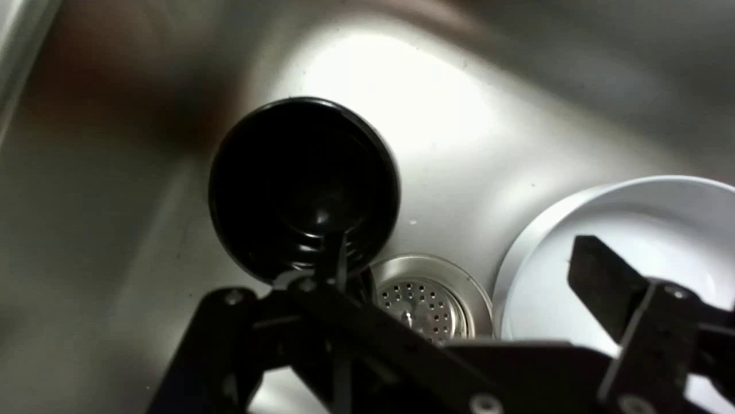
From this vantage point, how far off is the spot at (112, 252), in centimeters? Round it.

25 cm

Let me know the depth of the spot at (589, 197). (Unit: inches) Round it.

9 in

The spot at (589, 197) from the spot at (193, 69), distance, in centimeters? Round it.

23 cm

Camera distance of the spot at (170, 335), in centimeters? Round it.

29 cm

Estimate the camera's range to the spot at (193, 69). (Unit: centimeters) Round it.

24 cm

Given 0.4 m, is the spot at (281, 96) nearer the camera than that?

yep

